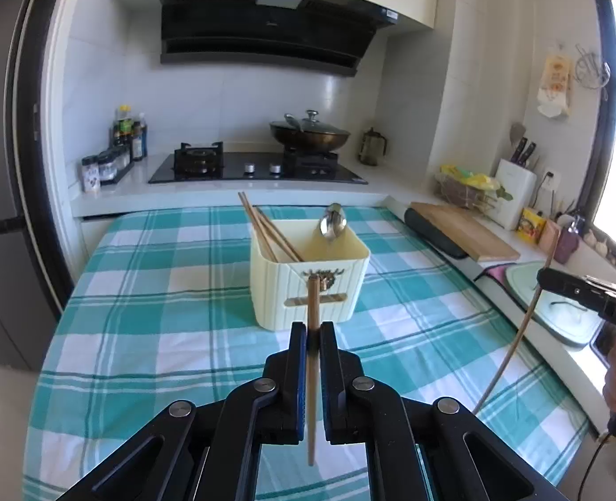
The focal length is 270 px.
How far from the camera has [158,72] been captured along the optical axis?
34.90 inches

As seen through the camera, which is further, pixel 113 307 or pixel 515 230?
pixel 515 230

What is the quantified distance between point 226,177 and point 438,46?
97.8 cm

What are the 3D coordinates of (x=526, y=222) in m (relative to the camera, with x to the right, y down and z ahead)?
(0.817, -0.113, 0.784)

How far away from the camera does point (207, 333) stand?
14.65 inches

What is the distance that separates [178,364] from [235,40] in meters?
1.129

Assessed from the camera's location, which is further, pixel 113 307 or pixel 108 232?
pixel 108 232

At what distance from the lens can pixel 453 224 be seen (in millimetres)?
694

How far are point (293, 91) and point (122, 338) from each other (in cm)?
120.8

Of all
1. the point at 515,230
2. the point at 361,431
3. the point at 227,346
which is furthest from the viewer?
the point at 515,230

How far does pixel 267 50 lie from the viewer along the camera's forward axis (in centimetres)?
92.3

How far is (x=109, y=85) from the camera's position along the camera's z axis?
2.318ft

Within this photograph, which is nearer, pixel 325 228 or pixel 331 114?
pixel 325 228

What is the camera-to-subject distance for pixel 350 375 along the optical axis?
0.275 ft

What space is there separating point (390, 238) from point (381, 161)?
700 mm

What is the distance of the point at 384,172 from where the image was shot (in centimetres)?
118.3

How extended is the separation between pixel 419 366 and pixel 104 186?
3.155 feet

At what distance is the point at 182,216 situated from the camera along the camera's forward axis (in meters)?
0.670

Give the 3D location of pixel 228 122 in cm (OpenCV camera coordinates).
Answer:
(-36.2, -58.9, 112.5)

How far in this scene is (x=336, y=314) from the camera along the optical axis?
417 mm

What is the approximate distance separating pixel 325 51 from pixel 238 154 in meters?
0.602

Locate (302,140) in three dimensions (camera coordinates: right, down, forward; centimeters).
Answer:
(-2.1, -38.5, 90.9)

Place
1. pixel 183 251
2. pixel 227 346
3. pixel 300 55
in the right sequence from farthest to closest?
1. pixel 300 55
2. pixel 183 251
3. pixel 227 346
